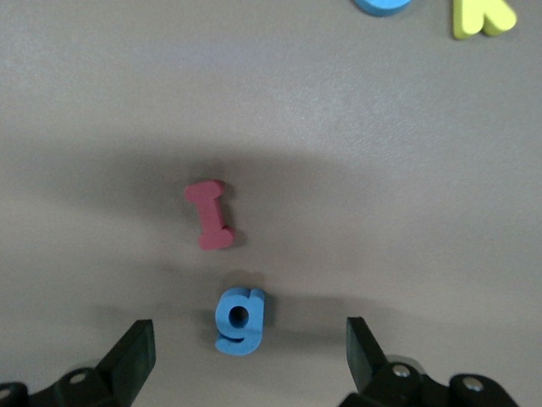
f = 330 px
Any idea how wide the blue letter at pixel <240, 309> is? Measure in cm.
=> around 2 cm
Length of the blue letter at pixel <240, 309>? Measure in cm.
=> around 3 cm
